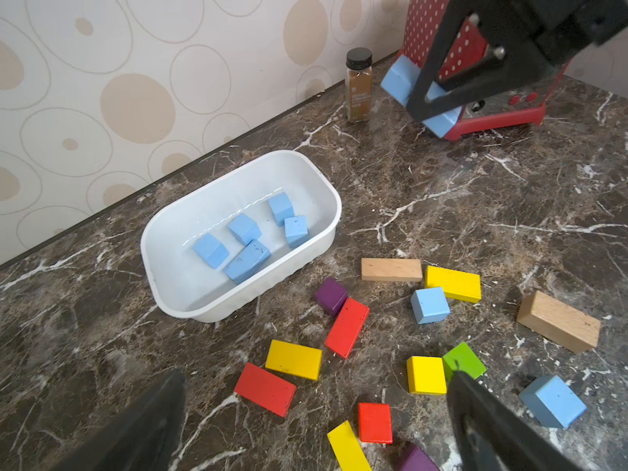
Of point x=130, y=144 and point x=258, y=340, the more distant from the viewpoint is point x=130, y=144.
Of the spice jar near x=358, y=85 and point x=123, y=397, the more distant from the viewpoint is the spice jar near x=358, y=85.
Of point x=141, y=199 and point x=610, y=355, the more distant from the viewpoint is point x=141, y=199.
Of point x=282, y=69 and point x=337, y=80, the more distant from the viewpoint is point x=337, y=80.
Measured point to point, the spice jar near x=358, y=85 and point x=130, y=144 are 0.405 m apart.
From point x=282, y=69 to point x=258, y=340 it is 0.483 m.
